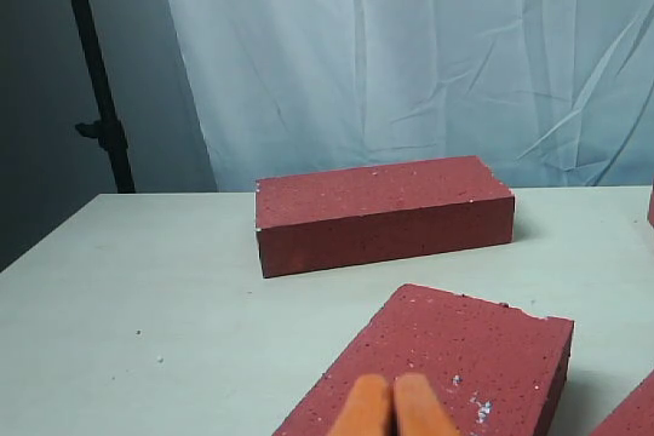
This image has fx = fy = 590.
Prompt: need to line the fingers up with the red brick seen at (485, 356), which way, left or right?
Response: From what I can see, right.

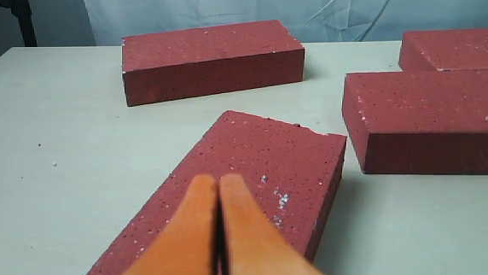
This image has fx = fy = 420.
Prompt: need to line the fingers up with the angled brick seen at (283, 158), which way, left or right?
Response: From what I can see, right.

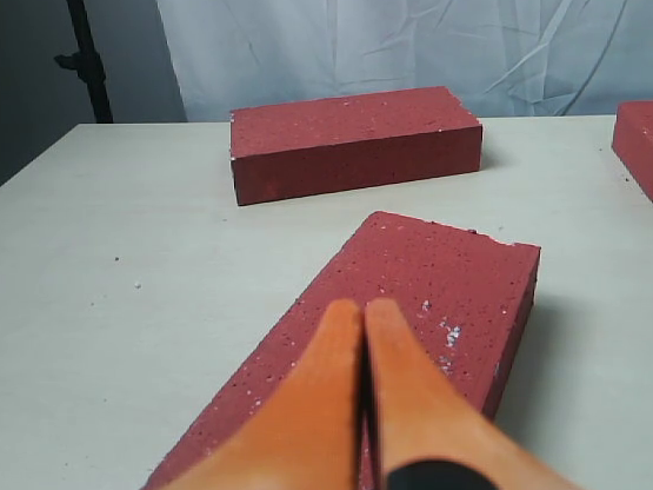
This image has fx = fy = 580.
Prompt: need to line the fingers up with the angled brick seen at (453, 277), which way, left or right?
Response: From what I can see, right.

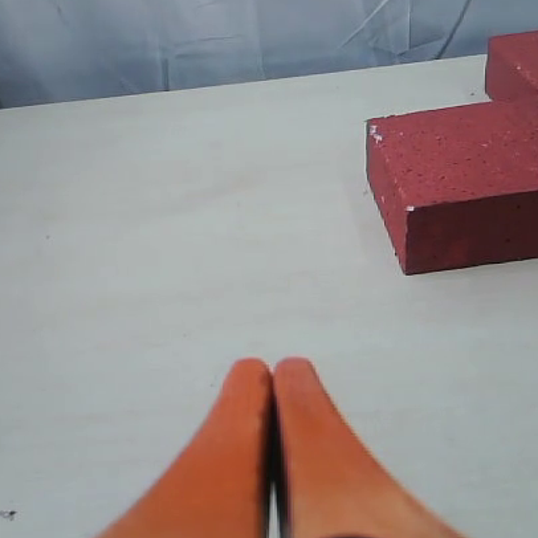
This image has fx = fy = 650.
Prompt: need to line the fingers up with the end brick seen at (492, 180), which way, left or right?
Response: From what I can see, right.

